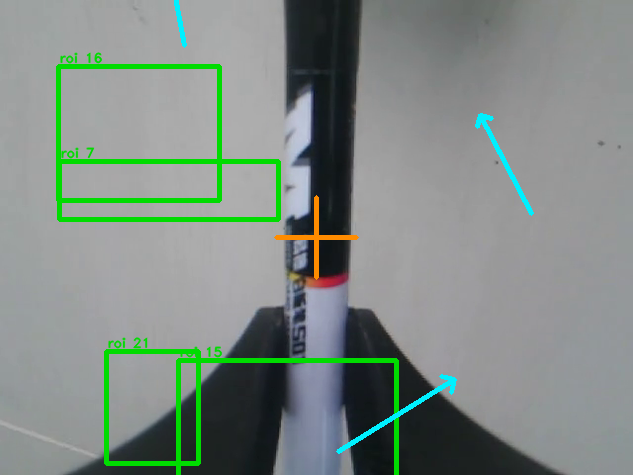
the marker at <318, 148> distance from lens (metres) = 0.093
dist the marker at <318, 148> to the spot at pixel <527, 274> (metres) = 0.152
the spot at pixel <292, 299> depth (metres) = 0.105
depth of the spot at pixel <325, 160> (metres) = 0.094
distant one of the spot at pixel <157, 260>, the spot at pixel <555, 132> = spot at pixel <157, 260>
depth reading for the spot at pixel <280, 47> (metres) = 0.191
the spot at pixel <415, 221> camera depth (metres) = 0.212
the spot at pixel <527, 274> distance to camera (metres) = 0.210
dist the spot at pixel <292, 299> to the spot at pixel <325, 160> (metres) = 0.032
